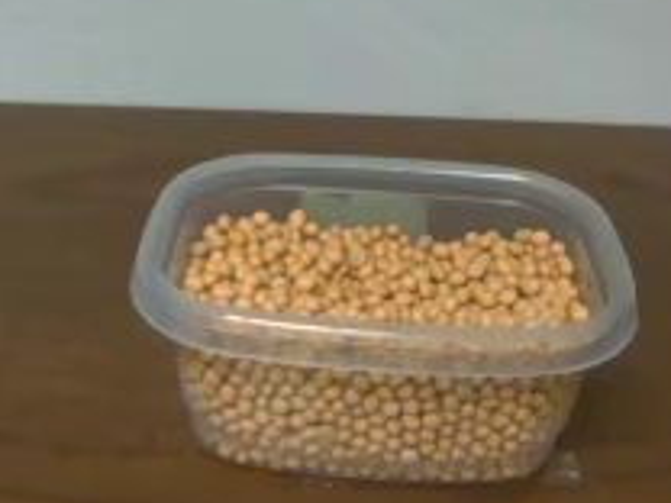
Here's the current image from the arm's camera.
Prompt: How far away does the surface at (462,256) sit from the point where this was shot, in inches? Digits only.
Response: 15.1

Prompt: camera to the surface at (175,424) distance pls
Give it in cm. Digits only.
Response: 37.3

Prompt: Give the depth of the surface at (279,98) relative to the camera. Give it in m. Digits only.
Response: 0.624

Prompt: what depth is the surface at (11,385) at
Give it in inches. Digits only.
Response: 15.2

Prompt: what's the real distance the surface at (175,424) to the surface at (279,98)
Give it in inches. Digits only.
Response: 11.6

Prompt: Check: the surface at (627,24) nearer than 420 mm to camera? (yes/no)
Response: No.

